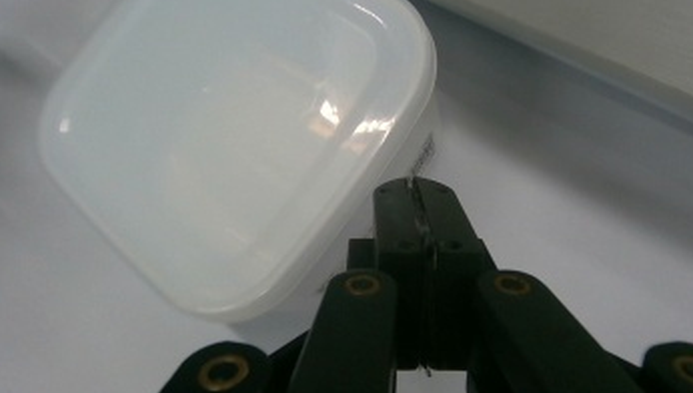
From the lens, the surface at column 285, row 119 is about 131 millimetres away.
Between the container at column 229, row 131 and the surface at column 597, row 89, the one lying at greater depth is the surface at column 597, row 89.
The distance between the lens and the surface at column 543, row 59 is 174 millimetres.
